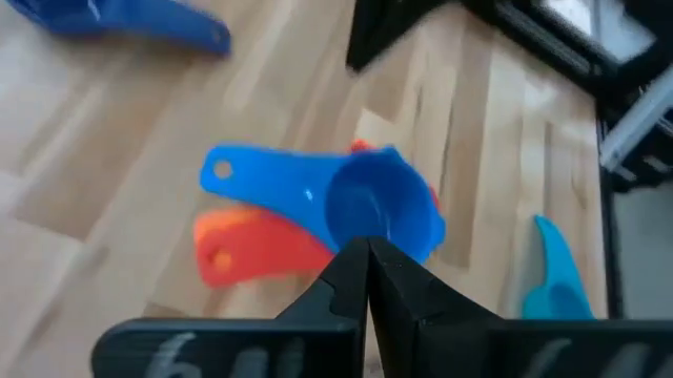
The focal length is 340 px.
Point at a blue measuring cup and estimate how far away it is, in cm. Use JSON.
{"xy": [355, 194], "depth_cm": 23.6}
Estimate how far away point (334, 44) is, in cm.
30.4
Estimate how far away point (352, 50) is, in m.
0.158
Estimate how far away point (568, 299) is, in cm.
28.3
